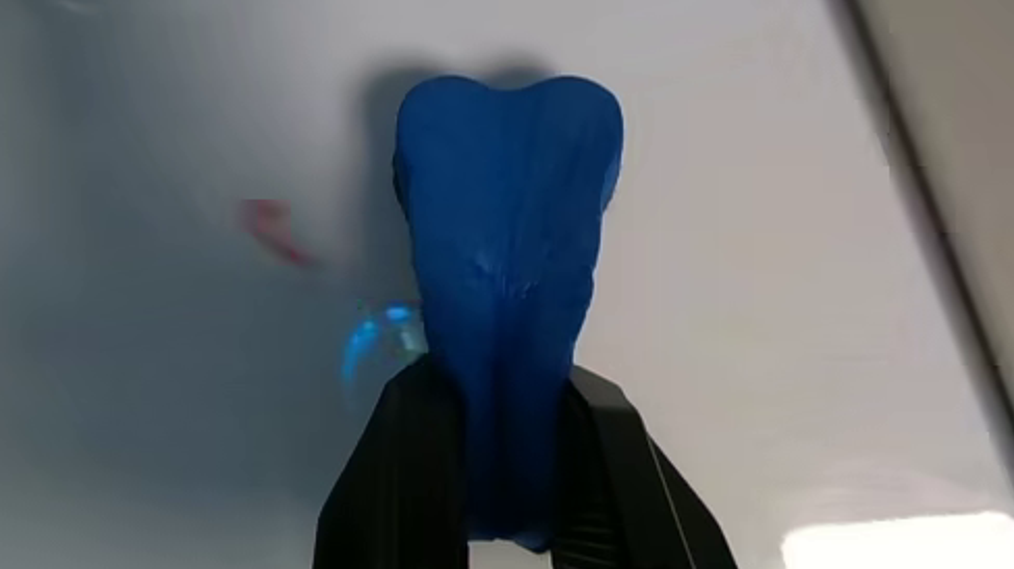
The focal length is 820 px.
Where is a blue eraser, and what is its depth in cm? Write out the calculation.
Pixel: (505, 175)
Endpoints: (484, 537), (512, 90)
Size in pixels = √((512 - 484)² + (537 - 90)²) = 448 px
True size ≈ 7.1 cm
Distance = focal length · true size / size in pixels = 820 · 7.1 / 448 = 13.0 cm
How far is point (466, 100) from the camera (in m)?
0.13
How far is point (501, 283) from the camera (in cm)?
12.1
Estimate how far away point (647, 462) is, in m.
0.10
